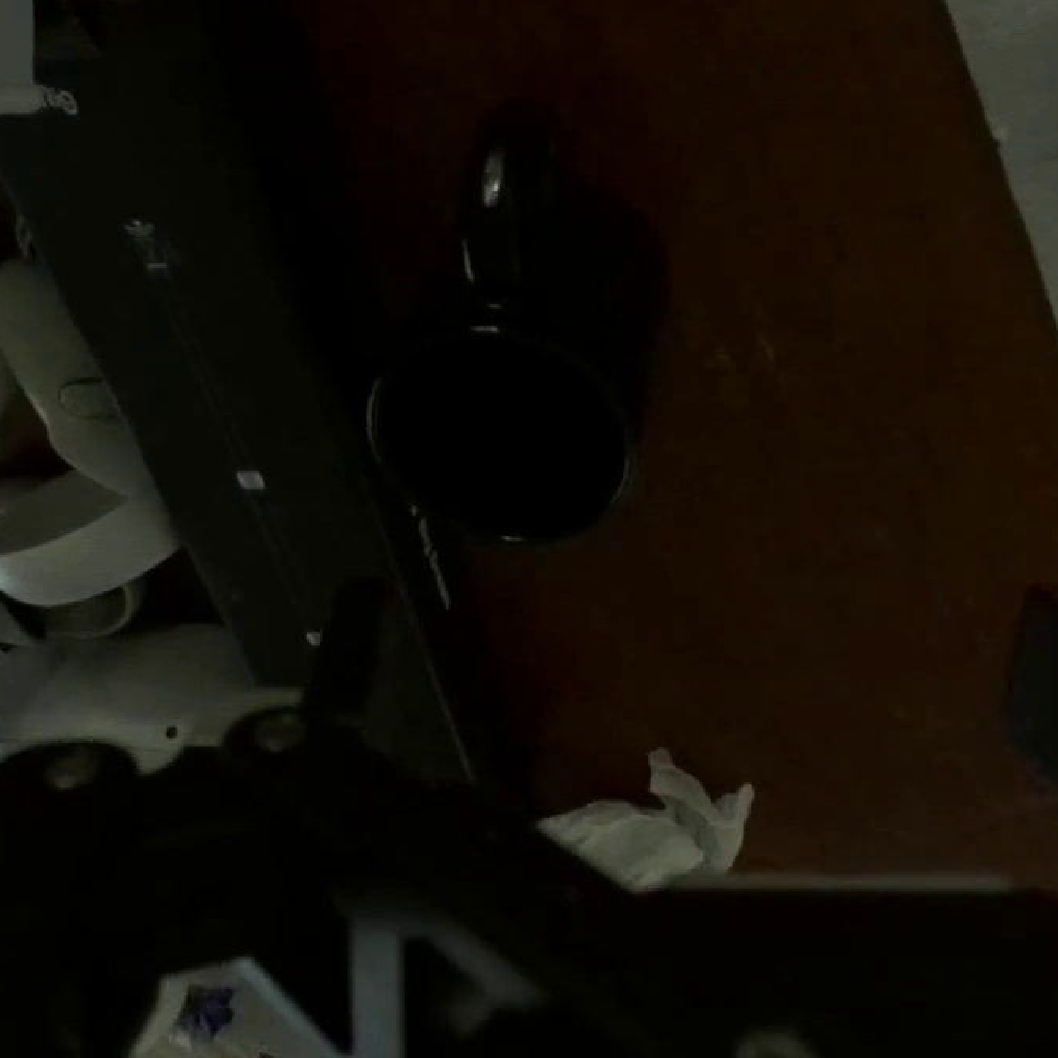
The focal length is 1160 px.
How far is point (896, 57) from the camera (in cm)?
34.1
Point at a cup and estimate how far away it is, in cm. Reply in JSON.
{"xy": [510, 393], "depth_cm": 36.6}
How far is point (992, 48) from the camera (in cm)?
32.8
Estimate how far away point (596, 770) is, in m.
0.60
